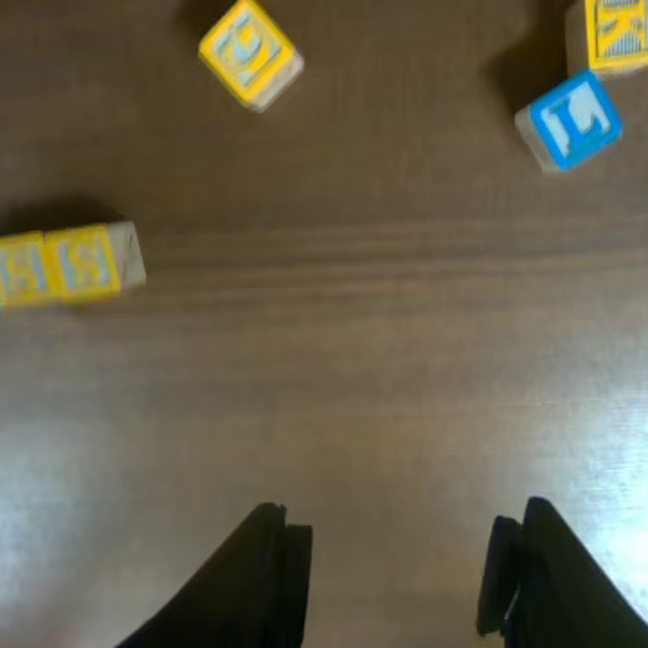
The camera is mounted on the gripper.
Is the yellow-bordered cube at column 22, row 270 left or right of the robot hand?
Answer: Left
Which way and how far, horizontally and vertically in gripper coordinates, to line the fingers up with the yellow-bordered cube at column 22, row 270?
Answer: Left by 16.2 centimeters and down by 2.1 centimeters
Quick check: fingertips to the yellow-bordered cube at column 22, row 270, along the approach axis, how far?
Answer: 18.6 centimeters
